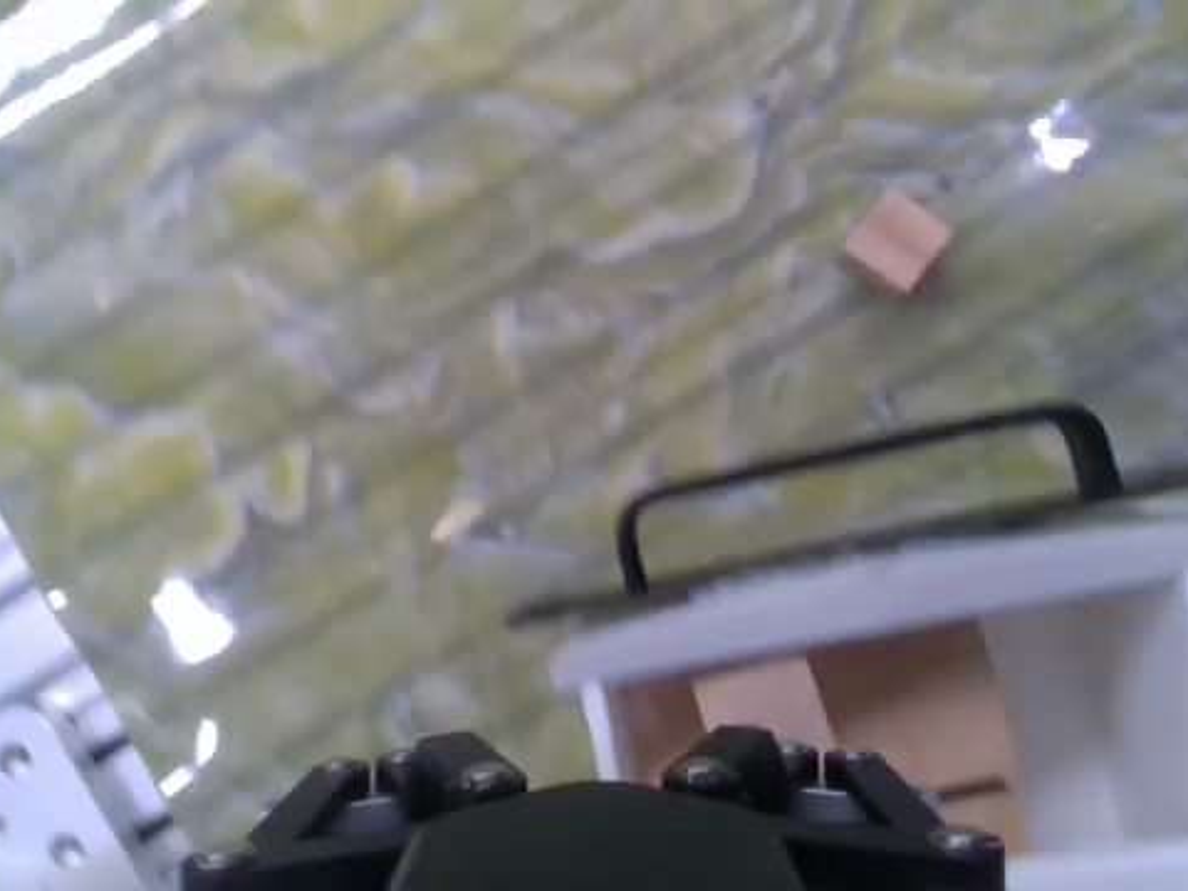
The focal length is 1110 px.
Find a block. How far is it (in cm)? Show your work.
Pixel: (897, 238)
Edges: (869, 279), (922, 208)
Size in pixels = sqrt((922 - 869)^2 + (279 - 208)^2) = 89 px
True size: about 3.3 cm
Distance from the camera = focal length * true size / size in pixels = 1110 * 3.3 / 89 = 41.2 cm
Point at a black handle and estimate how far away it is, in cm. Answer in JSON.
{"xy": [1080, 424], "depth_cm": 33.9}
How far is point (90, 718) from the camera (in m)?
0.487
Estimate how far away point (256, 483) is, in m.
0.480
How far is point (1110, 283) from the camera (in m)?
0.456
